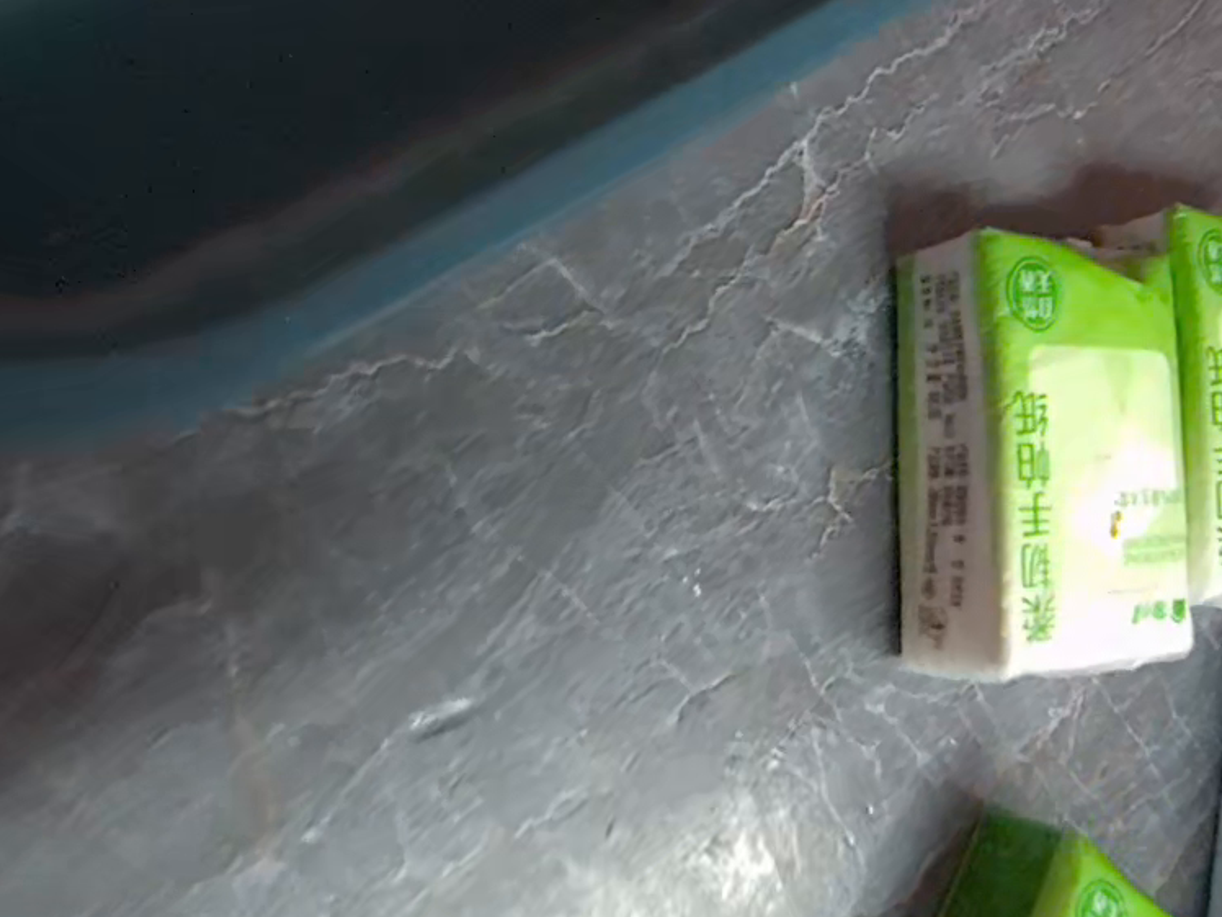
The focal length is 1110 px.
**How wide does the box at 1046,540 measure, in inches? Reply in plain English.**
Side to side, the width of the box at 1046,540 is about 2.1in.

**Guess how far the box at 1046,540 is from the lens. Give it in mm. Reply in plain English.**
Relative to the camera, the box at 1046,540 sits at a depth of 188mm.

